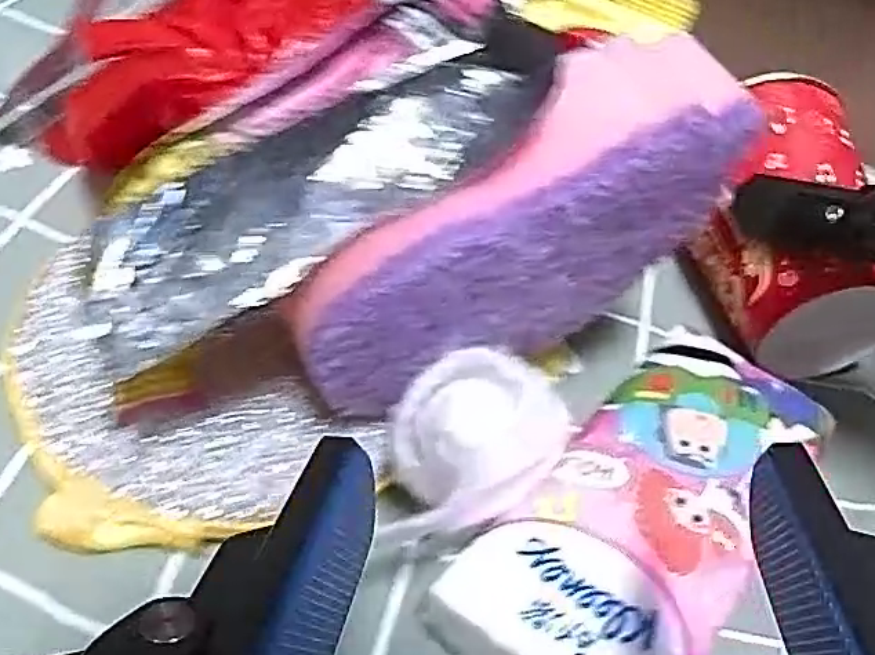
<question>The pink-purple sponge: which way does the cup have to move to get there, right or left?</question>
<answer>left</answer>
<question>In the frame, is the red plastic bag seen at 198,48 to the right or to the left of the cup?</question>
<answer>left</answer>
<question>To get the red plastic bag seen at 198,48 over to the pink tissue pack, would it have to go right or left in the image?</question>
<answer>right</answer>
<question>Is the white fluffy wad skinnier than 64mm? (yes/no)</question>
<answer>yes</answer>
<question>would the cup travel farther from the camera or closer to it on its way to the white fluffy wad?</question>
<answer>closer</answer>
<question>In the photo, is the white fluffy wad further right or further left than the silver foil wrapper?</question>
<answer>right</answer>
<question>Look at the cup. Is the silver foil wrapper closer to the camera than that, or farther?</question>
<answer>closer</answer>
